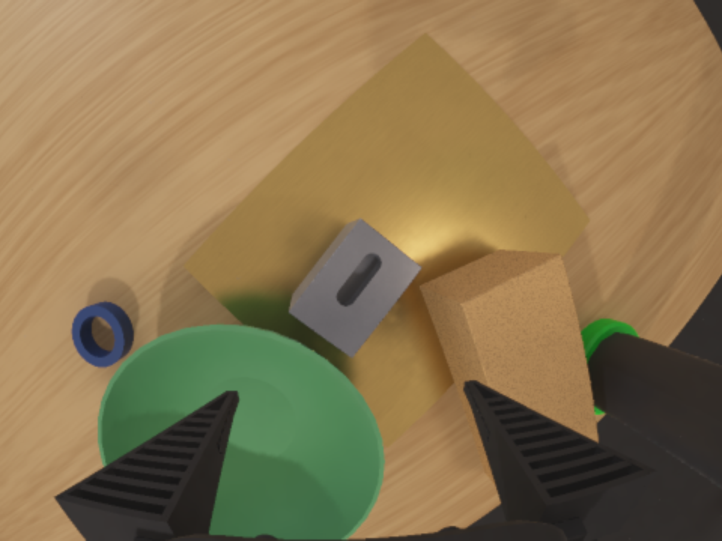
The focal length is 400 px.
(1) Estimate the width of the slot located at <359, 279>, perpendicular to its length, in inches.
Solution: 0.4 in
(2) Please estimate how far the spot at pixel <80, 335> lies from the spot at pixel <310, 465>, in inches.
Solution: 8.0 in
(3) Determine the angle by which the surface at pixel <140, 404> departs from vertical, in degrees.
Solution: 31°
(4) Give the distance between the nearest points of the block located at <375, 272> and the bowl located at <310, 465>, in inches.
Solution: 0.4 in
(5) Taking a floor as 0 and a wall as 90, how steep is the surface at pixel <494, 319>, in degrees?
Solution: 0°
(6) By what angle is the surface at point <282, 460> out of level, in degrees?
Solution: 14°
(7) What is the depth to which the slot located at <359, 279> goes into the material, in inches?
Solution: 0.6 in
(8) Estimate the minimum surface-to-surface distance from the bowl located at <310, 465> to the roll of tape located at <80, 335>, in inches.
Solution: 1.3 in
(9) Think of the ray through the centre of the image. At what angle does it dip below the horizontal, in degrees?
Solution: 81°
